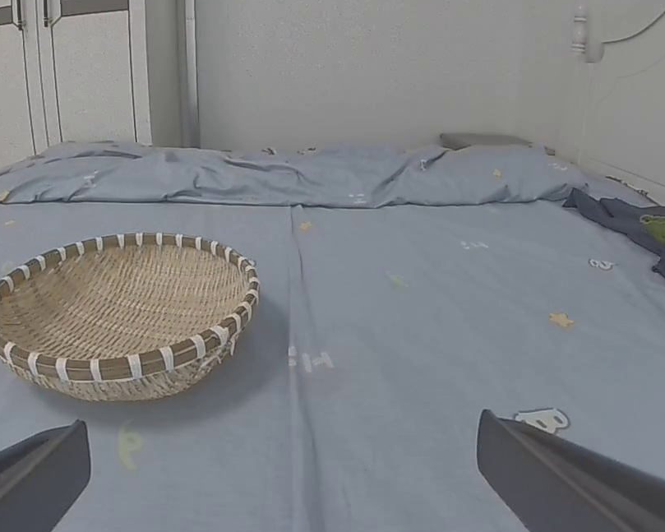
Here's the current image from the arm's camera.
Work out how far the point at x=309, y=25 is from the camera's viewpoint. In meters, please. 1.68
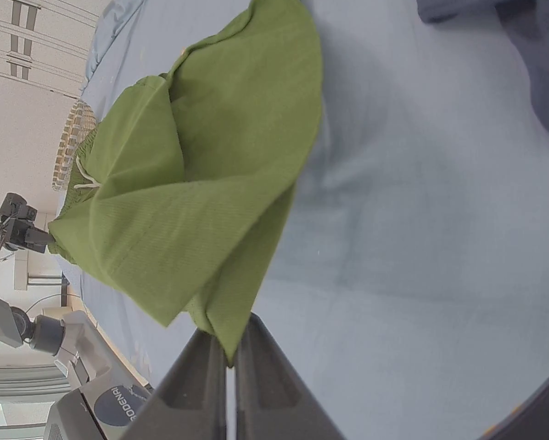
Work out how far the point at x=152, y=361 is from the camera's viewpoint. In meters, please. 0.23
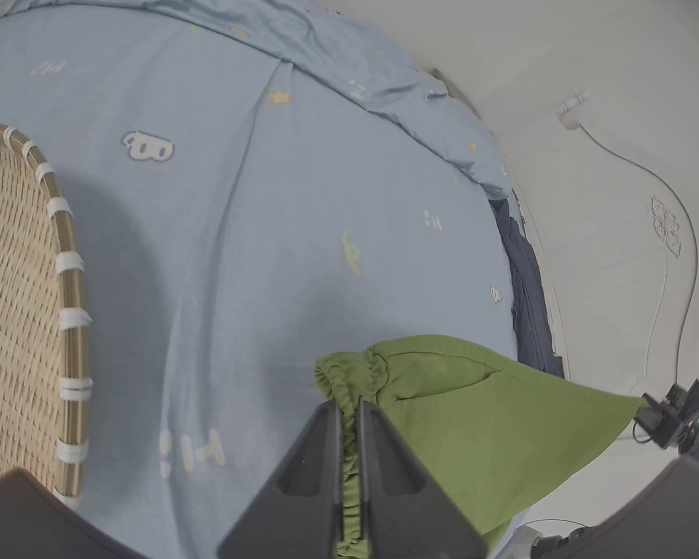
Work out how far the point at x=526, y=155 is from the camera's viewpoint. In meters, please. 0.91
